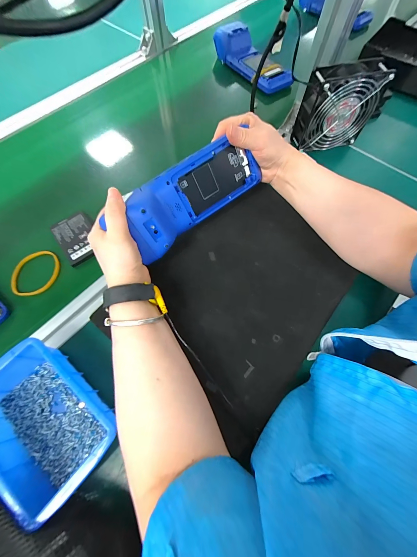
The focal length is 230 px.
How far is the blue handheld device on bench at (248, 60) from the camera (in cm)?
53.9
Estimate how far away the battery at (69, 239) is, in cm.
36.9
